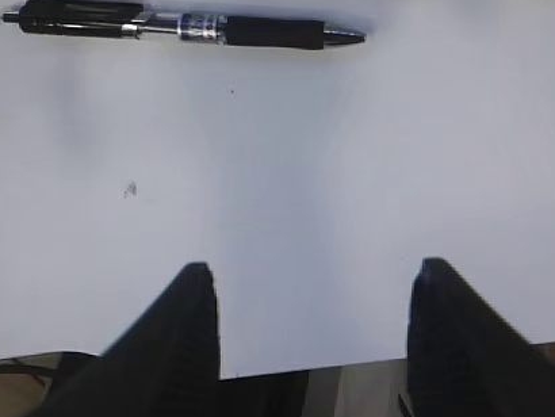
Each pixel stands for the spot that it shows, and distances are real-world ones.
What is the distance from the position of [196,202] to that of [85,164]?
0.168 feet

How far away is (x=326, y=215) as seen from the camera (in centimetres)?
28.3

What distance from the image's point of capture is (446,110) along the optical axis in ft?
0.84

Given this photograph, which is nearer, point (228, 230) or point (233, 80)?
point (233, 80)

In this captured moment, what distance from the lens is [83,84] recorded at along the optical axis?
0.924 ft

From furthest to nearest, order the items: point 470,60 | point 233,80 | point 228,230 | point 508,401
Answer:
1. point 228,230
2. point 233,80
3. point 470,60
4. point 508,401

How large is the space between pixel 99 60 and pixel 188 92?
40 millimetres

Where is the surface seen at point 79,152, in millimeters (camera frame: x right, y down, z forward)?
(-86, -25, 293)

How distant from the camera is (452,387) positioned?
93mm

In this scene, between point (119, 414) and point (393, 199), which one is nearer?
point (119, 414)

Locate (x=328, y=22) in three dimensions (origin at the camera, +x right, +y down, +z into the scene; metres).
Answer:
(0.020, -0.073, 0.253)

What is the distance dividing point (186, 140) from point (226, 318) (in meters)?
0.08

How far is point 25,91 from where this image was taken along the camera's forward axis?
0.29 meters

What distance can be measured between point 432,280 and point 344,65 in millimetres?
166

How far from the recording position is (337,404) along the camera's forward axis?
69.1cm

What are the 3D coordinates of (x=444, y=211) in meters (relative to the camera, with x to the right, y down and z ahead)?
(0.069, 0.001, 0.272)

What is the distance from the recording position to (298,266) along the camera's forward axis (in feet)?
0.96

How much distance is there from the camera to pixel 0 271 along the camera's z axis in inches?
12.67

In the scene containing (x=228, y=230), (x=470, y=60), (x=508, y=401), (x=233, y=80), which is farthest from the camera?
(x=228, y=230)

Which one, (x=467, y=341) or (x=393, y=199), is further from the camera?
(x=393, y=199)

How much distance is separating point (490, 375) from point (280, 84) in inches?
7.84

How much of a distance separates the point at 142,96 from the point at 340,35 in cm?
8.8

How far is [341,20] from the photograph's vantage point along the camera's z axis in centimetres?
25.2
